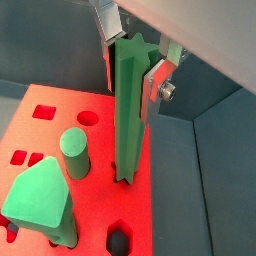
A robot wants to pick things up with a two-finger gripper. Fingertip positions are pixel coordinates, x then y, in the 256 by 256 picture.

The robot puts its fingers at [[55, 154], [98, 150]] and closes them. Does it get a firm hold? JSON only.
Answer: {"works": true}

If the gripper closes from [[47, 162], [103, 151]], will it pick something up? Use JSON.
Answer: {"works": true}

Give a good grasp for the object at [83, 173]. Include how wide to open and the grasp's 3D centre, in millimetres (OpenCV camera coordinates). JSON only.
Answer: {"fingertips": [[56, 165], [96, 151]], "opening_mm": 54, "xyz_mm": [-66, 31, 214]}

